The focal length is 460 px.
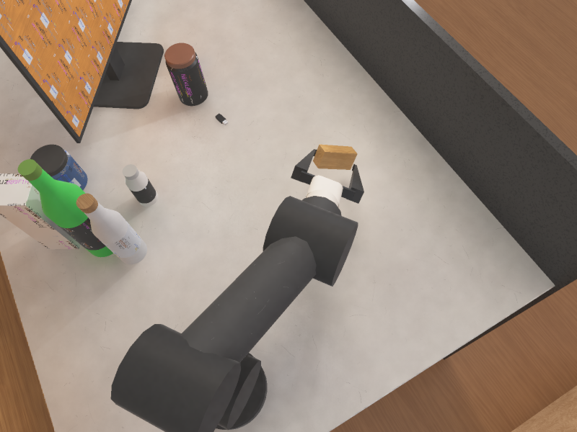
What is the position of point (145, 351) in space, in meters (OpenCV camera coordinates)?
(-0.166, 0.158, 0.532)

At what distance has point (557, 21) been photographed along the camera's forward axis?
2412 millimetres

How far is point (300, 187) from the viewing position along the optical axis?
3.384 ft

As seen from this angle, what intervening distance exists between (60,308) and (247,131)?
0.56m

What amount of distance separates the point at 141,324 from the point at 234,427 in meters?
0.28

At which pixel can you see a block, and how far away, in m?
(335, 157), 0.946 m

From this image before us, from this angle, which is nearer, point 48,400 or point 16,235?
point 48,400

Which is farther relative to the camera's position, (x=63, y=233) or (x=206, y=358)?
(x=63, y=233)

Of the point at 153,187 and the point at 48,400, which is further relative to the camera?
the point at 153,187

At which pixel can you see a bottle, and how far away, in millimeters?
(140, 186), 956 millimeters

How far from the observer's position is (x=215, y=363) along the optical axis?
1.762 feet

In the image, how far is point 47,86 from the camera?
0.88m

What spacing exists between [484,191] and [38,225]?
900 mm

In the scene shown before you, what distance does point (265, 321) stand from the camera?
60.4cm

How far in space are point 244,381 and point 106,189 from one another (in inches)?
24.35

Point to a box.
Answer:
[30, 213]

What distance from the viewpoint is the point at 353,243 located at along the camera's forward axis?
0.96m

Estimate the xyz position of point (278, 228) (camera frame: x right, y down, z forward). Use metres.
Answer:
(-0.015, 0.019, 0.676)

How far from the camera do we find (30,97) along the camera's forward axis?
118.9cm

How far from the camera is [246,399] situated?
28.08 inches
